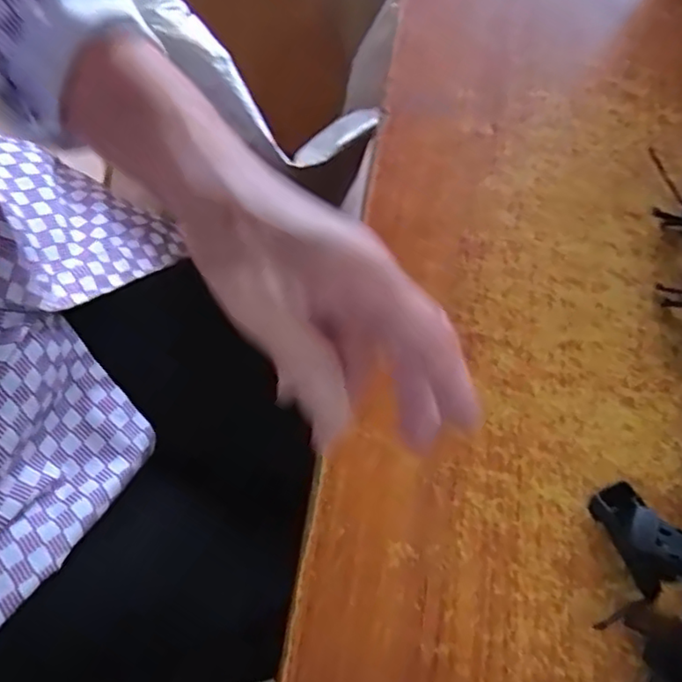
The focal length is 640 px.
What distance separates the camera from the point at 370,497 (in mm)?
313

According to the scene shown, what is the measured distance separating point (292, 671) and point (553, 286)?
0.756ft

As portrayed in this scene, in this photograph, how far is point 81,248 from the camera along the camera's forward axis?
398 mm

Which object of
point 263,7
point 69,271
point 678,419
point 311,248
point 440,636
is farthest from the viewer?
point 263,7

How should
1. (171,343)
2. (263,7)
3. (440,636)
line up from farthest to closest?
(263,7) → (171,343) → (440,636)

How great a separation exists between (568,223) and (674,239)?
0.193 ft

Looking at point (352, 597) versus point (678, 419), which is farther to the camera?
point (678, 419)

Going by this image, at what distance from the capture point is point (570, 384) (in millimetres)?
338

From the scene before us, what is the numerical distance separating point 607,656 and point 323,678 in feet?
0.410

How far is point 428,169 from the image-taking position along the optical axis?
0.373m

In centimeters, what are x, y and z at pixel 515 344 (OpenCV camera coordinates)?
(9.1, 0.0, 34.0)

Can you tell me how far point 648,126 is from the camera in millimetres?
389

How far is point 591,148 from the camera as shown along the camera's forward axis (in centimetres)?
38.3

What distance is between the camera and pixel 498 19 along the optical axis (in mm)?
410

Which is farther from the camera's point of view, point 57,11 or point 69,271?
point 69,271

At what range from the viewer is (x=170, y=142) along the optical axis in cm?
24.1

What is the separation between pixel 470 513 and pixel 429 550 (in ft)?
0.086

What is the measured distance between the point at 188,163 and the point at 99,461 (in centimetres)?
22.8

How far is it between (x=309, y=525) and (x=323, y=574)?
0.021 meters

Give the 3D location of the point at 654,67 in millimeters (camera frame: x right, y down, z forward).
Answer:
(203, -180, 408)

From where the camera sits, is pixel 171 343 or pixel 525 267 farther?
pixel 171 343

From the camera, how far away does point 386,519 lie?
310mm

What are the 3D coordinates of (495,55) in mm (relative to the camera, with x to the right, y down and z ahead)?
(100, -187, 400)
